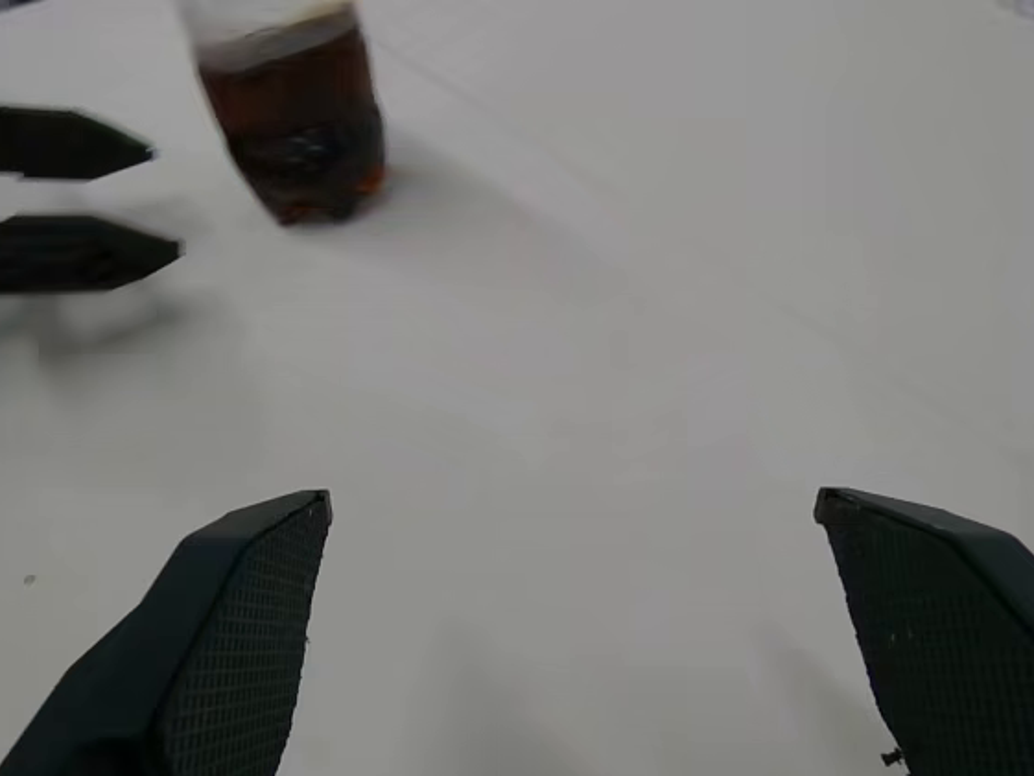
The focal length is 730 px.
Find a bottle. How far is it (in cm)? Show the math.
Location: (282, 65)
Opposite edges: (217, 118), (370, 86)
Size in the image = sqrt((370 - 217)**2 + (118 - 86)**2) = 156 px
Actual size ~ 6.5 cm
Distance = focal length * actual size / size in the image = 730 * 6.5 / 156 = 30.4 cm
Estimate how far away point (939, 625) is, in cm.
7.5
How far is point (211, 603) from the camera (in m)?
0.066
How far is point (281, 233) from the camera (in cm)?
34.5
